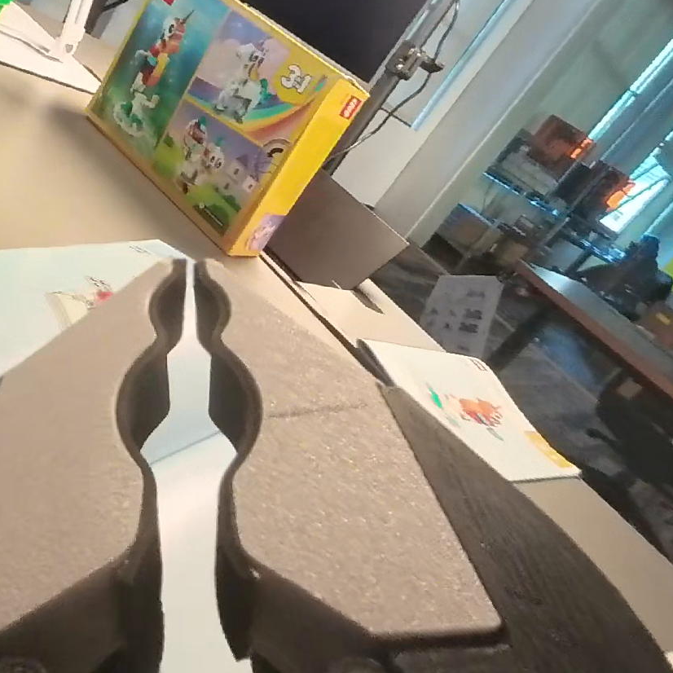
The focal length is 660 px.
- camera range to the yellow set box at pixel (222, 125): 46 cm
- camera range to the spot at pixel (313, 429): 9 cm
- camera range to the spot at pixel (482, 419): 52 cm
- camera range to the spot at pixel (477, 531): 8 cm
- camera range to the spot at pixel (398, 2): 221 cm
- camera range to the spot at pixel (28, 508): 7 cm
